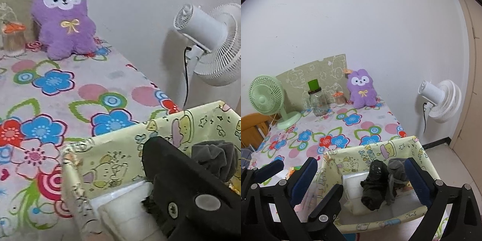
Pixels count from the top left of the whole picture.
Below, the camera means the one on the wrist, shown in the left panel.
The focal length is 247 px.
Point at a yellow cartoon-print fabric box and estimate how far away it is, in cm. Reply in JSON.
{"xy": [114, 158], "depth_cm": 23.6}
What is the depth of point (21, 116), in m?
0.400
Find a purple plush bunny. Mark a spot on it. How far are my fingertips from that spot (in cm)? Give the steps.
Where the fingertips would meet: at (91, 177), depth ≈ 13.1 cm
Purple plush bunny: at (63, 18), depth ≈ 52.7 cm
Ahead = object depth − fingertip depth = 52.7 − 13.1 = 39.6 cm
Right of the fingertips ≈ -6.3 cm
Down from the fingertips ≈ -25.0 cm
Distance = √(ahead² + right² + down²) = √(39.6² + (-6.3)² + (-25.0)²) = 47.3 cm
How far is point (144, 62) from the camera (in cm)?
86.5
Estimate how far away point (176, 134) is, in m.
0.252
